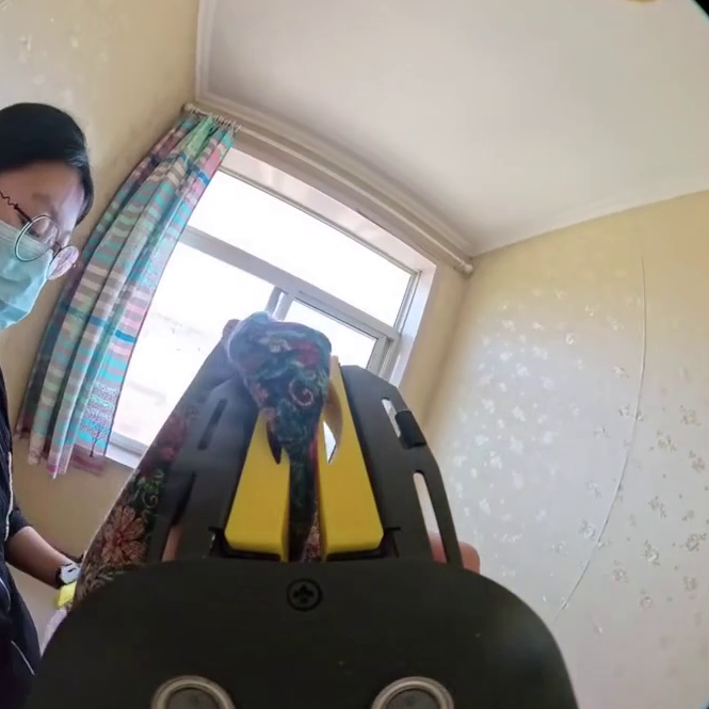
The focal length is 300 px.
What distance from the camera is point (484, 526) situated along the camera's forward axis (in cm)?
120.1

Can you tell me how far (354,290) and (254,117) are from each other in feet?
4.077

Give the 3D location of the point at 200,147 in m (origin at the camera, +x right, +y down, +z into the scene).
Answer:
(-0.736, -1.073, 1.169)

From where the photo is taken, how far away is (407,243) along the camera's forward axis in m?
1.847

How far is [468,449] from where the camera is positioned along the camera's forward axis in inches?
58.99

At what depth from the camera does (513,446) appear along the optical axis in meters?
1.279

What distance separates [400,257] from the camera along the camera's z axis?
79.26 inches

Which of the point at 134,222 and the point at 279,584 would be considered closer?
the point at 279,584

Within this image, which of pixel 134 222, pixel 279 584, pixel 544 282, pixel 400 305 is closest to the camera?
pixel 279 584

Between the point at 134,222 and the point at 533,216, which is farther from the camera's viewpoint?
the point at 533,216

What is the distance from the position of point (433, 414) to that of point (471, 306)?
0.741 meters

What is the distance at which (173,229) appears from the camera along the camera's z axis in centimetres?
113.2

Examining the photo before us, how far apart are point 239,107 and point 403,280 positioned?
1566mm

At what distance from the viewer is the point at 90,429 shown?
3.298ft

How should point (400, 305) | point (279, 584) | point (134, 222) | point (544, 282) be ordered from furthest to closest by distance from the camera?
1. point (400, 305)
2. point (544, 282)
3. point (134, 222)
4. point (279, 584)

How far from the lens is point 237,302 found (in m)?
1.552

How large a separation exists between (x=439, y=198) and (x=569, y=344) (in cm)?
113.8

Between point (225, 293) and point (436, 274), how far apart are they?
1.355 metres

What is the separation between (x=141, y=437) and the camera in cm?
128.5

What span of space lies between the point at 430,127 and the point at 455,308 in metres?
1.156

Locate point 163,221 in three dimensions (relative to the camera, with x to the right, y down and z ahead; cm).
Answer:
(-83.8, -61.8, 108.2)

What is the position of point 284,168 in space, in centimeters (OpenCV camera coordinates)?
(-36.0, -104.7, 145.7)
